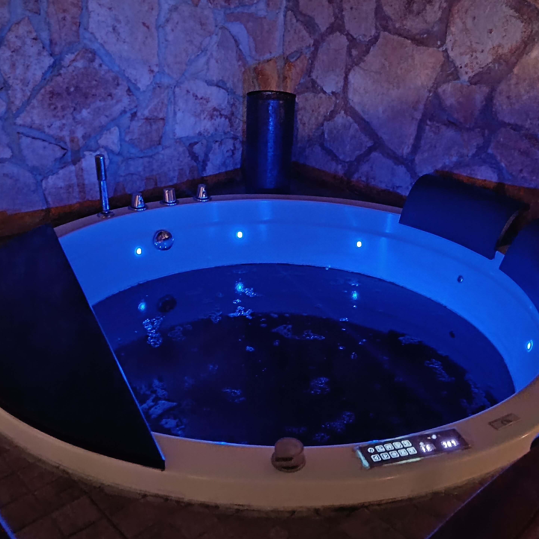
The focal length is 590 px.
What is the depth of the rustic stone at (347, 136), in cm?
281.1
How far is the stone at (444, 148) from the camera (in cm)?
237.4
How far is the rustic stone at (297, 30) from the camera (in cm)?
298.8
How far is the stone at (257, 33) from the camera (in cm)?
269.8
